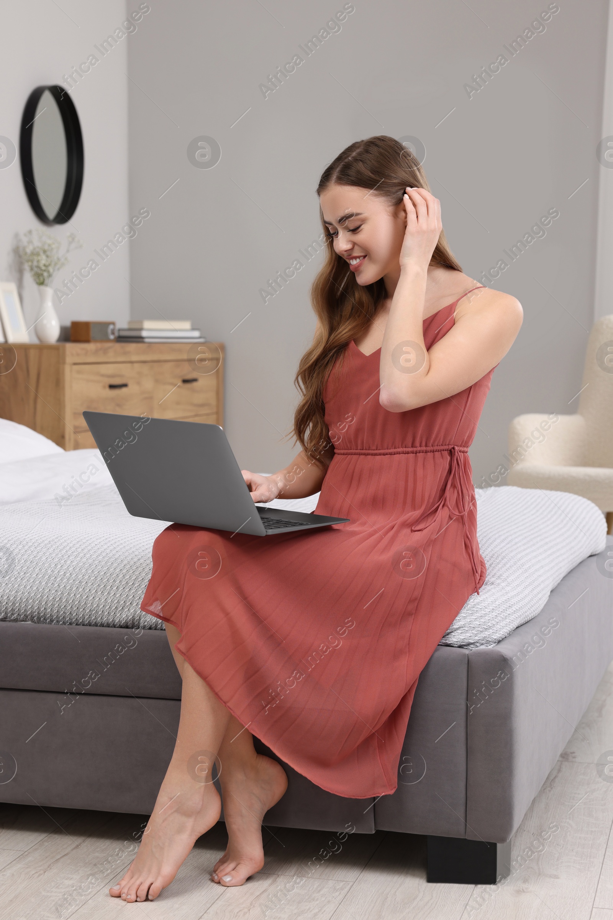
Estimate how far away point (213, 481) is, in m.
1.326
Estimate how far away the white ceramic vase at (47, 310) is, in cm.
371.9
